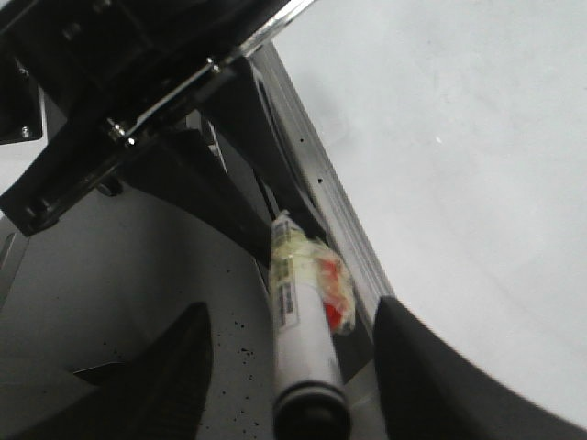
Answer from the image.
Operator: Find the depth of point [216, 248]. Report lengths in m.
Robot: approximately 1.229 metres
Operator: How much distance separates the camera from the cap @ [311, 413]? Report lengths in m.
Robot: approximately 0.080 metres
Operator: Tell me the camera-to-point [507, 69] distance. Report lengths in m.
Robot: approximately 0.222 metres
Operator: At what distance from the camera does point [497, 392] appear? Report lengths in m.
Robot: approximately 0.072 metres
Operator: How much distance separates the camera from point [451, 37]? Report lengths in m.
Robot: approximately 0.243 metres
